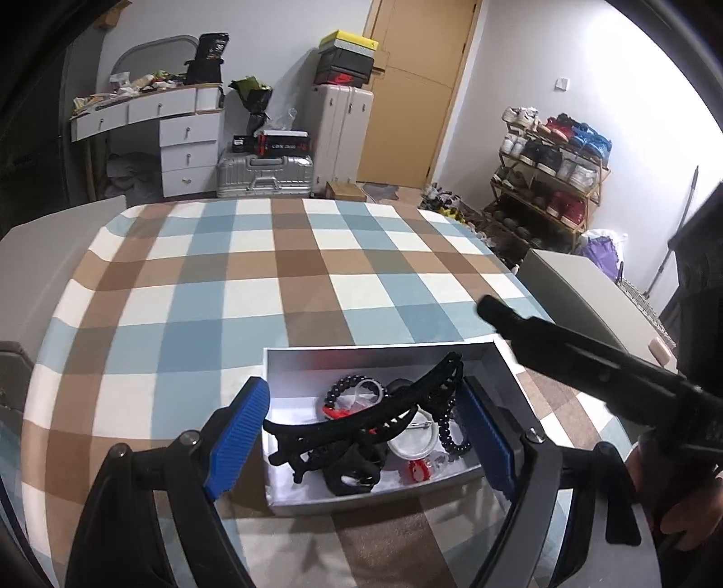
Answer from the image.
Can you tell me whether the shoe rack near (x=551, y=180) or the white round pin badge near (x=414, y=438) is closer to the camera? the white round pin badge
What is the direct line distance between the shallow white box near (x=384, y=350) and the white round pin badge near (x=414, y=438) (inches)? roughly 2.6 inches
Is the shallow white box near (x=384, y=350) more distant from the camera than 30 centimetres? no
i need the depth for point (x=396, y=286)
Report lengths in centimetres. roughly 35.5 centimetres
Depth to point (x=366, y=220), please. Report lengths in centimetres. roughly 49.5 centimetres
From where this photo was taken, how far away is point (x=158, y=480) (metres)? roughly 0.052 metres
